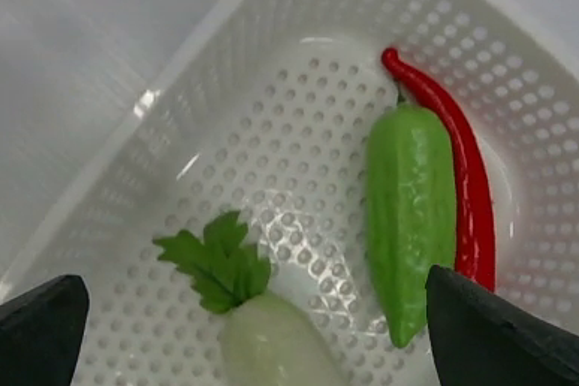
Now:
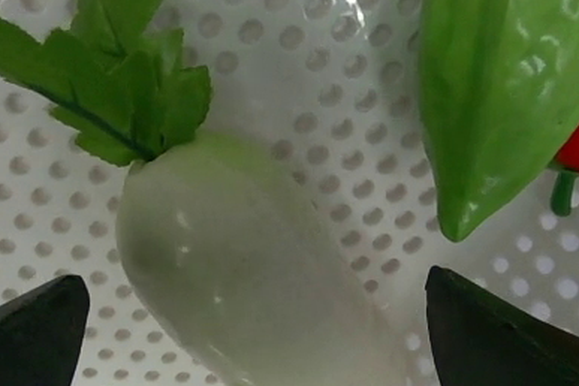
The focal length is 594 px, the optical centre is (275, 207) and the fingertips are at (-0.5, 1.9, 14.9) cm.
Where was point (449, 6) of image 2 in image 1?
[375, 230]
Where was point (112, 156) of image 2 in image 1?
[221, 306]
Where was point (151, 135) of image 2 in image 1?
[242, 290]
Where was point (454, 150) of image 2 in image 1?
[390, 295]
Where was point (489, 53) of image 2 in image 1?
[395, 245]
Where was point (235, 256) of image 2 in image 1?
[287, 351]
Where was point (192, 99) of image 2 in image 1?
[263, 269]
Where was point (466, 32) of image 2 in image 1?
[384, 239]
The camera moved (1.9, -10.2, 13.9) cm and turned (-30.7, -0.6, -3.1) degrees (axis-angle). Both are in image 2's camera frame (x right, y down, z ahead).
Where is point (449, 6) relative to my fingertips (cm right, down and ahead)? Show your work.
In image 1: (375, 230)
Lens distortion: small
Without the rotation = (375, 230) rotated by (30.7, 0.6, 3.1) degrees = (403, -109)
Parallax in y = -109 - 6 = -115 px
Pixels from centre = -109 - 207 = -316 px
Depth = (focal length · move down - pixels from centre · move ahead) / parallax = (594 · (-10.2) - (-316) · 13.9) / (-115) = (-6058.8 - (-4392.4)) / (-115) = -1666.4 / (-115) = 14.5 cm
Right of the camera = (x - centre x) · depth / focal length = (449 - 275) · 14.5 / 594 = 4.2 cm
Down from the camera = (y - centre y) · depth / focal length = (6 - 207) · 14.5 / 594 = -4.9 cm
Offset = (right, down, depth) - fingertips = (4.2, -4.9, 14.5) - (-0.5, 1.9, 14.9) = (4.7, -6.8, -0.4) cm
Between the fingers? no
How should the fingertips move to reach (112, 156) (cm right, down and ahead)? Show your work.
In image 1: (221, 306)
Lens distortion: small
Without the rotation = (221, 306) rotated by (30.7, 0.6, 3.1) degrees = (228, -27)
Parallax in y = -27 - 156 = -183 px
Pixels from centre = -27 - 207 = -234 px
Depth = (focal length · move down - pixels from centre · move ahead) / parallax = (594 · (-10.2) - (-234) · 13.9) / (-183) = (-6058.8 - (-3252.6)) / (-183) = -2806.2 / (-183) = 15.3 cm
Right of the camera = (x - centre x) · depth / focal length = (112 - 275) · 15.3 / 594 = -4.2 cm
Down from the camera = (y - centre y) · depth / focal length = (156 - 207) · 15.3 / 594 = -1.3 cm
Offset = (right, down, depth) - fingertips = (-4.2, -1.3, 15.3) - (-0.5, 1.9, 14.9) = (-3.7, -3.2, 0.4) cm
Between the fingers? no
